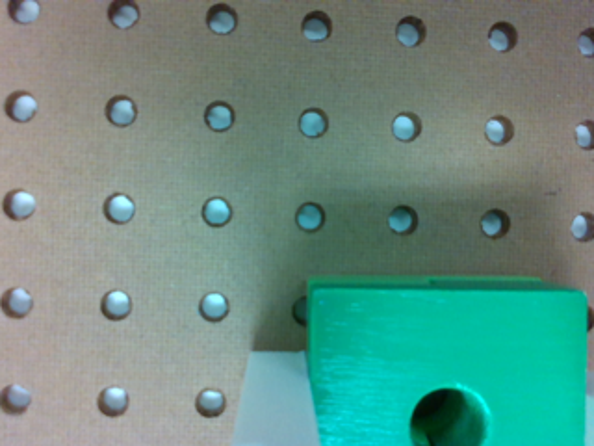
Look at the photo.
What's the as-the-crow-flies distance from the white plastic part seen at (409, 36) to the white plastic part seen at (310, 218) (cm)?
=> 5.7 centimeters.
